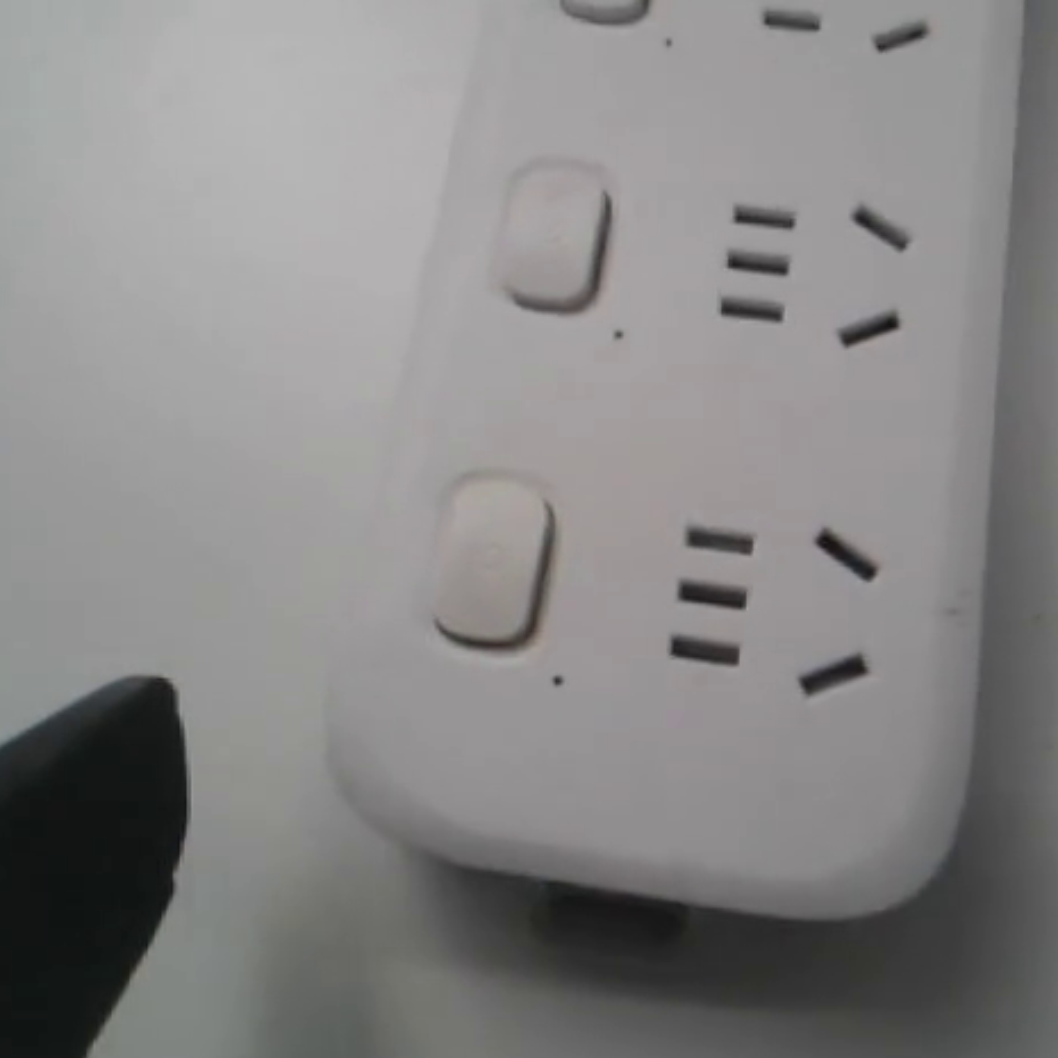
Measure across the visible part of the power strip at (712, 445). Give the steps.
Actual span ≈ 6.8 cm
Opposite edges: (393, 423), (988, 465)
Span in pixels = sqrt((988 - 393)^2 + (465 - 423)^2) = 596 px
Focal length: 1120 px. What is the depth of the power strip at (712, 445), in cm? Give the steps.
Distance from the camera = focal length * actual span / span in pixels = 1120 * 6.8 / 596 = 12.8 cm
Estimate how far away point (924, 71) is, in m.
0.140
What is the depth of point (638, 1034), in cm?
13.8
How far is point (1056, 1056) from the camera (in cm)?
13.7
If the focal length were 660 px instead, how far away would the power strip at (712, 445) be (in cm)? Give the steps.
Distance from the camera = focal length * actual span / span in pixels = 660 * 6.8 / 596 = 7.5 cm
